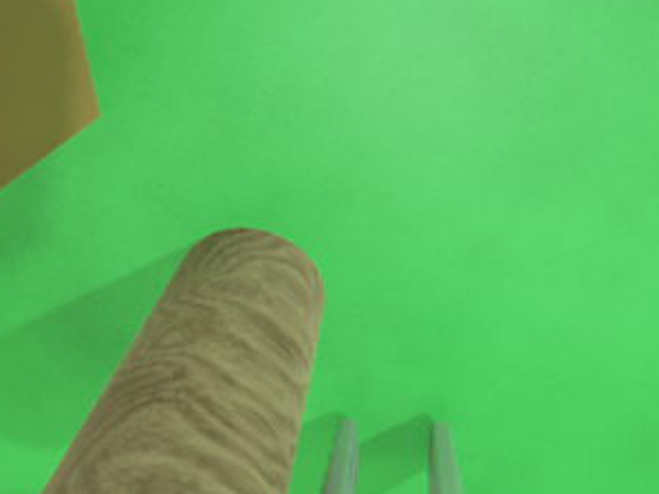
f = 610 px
Check: the spot at pixel (146, 162) nearer than 20 cm to camera?
Yes
Between the spot at pixel (252, 151) and the cylinder located at (181, 462), what's closest to the camera?
The cylinder located at (181, 462) is closer.
Work out which of the spot at pixel (400, 1) and the spot at pixel (649, 470) is closer to the camera.
Going with the spot at pixel (400, 1).
